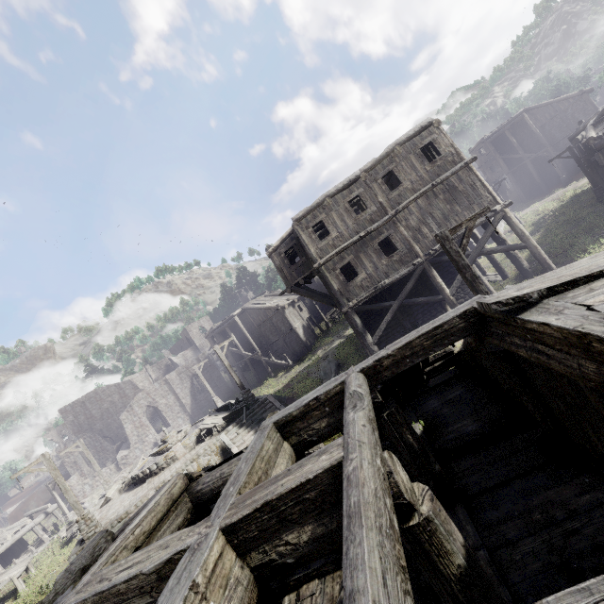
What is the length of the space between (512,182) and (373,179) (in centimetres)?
3632

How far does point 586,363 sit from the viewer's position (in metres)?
2.87

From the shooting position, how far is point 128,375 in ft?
230

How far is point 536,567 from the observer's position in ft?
13.3

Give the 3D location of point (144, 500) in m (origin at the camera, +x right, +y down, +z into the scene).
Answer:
(-8.08, 10.21, 15.52)

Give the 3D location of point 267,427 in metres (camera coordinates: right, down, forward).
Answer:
(-0.65, 2.38, 5.74)

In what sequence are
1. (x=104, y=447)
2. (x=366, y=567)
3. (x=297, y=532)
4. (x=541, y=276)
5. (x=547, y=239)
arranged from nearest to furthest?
1. (x=366, y=567)
2. (x=297, y=532)
3. (x=541, y=276)
4. (x=547, y=239)
5. (x=104, y=447)

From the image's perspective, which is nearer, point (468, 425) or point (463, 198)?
point (468, 425)

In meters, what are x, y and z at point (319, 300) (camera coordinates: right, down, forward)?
(1.09, -0.09, 18.84)

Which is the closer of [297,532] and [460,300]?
[297,532]

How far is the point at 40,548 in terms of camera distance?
27078 millimetres

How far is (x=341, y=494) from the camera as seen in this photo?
10.3 feet

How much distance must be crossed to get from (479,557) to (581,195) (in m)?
35.6

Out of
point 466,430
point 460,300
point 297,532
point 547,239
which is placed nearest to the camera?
point 297,532

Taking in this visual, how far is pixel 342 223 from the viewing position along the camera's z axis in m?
16.3

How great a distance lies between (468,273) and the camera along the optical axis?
8219 millimetres

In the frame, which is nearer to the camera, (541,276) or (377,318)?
(541,276)

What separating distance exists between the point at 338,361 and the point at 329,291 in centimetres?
777

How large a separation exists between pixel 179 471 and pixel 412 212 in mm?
18751

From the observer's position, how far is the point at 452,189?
50.6ft

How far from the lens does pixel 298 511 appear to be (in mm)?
3238

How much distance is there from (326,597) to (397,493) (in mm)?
4302

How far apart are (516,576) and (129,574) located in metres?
5.01
